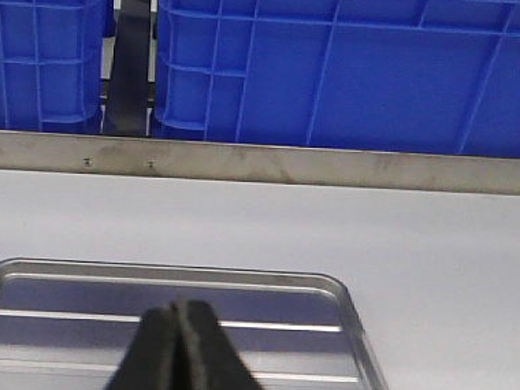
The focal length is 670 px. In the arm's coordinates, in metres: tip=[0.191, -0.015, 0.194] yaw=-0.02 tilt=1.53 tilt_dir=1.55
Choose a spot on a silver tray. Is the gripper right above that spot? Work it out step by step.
Silver tray: pixel (71, 346)
Spot straight below the gripper: below the image
Offset right in the image ~ -0.048 m
Offset up in the image ~ 0.225 m
Image right, in the arm's axes = (cos(yaw), sin(yaw)) = (cos(-0.02), sin(-0.02)) = (1.000, -0.020)
Image up, in the arm's axes = (-sin(yaw), cos(yaw)) = (0.020, 1.000)
Move = offset right * image right + offset up * image up = -0.048 * (1.000, -0.020) + 0.225 * (0.020, 1.000) = (-0.043, 0.226) m
Goal = tip + move = (0.191, -0.015) + (-0.043, 0.226) = (0.148, 0.211) m
Distance to move = sqrt((-0.043)**2 + 0.226**2) = 0.230 m
Lined up (within 0.02 m)? 0.230 >= 0.02, so no
